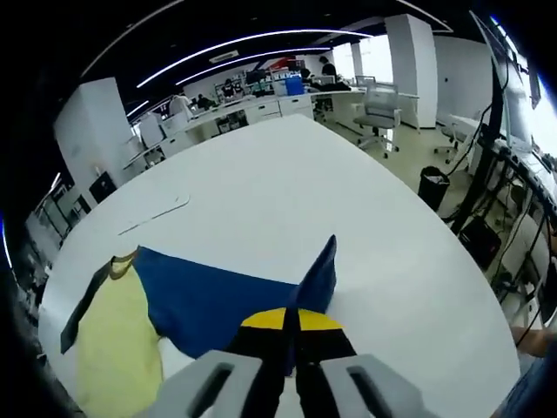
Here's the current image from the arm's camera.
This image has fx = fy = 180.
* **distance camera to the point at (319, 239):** 26 cm
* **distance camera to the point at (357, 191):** 32 cm
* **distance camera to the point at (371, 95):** 184 cm
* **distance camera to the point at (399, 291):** 18 cm
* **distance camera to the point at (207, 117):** 206 cm
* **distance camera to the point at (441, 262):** 18 cm
